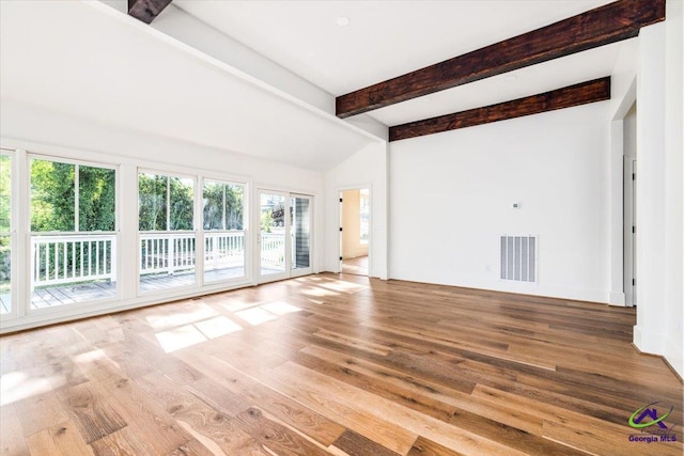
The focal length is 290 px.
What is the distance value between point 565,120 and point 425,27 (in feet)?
9.50

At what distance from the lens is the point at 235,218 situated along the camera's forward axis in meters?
5.46

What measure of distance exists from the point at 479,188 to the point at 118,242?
5604mm

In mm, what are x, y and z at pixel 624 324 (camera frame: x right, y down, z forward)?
(3161, 1076, 3297)

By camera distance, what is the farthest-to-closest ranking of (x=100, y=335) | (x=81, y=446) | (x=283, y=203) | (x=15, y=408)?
(x=283, y=203)
(x=100, y=335)
(x=15, y=408)
(x=81, y=446)

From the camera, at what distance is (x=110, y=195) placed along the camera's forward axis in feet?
12.9

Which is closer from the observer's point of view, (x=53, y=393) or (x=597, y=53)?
(x=53, y=393)

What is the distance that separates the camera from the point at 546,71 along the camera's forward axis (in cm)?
387

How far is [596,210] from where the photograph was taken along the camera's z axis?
13.9 feet

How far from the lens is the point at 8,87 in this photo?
2947mm

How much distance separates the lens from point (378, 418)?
1714 mm

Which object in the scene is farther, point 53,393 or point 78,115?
point 78,115

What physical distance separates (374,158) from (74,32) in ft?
16.1

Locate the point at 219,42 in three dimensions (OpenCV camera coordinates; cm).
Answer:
(-128, -194, 308)

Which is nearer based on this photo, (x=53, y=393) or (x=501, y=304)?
(x=53, y=393)

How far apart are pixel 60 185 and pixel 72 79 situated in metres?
1.30

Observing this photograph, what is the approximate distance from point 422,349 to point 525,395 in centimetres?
87

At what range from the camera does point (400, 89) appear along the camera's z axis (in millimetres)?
4043

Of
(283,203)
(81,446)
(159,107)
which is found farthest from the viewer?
(283,203)

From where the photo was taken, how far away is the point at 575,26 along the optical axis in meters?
2.92

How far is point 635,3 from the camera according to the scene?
104 inches

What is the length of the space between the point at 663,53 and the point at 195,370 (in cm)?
467

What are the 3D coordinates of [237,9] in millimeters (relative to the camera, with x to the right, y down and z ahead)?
(-964, -2028, 2729)
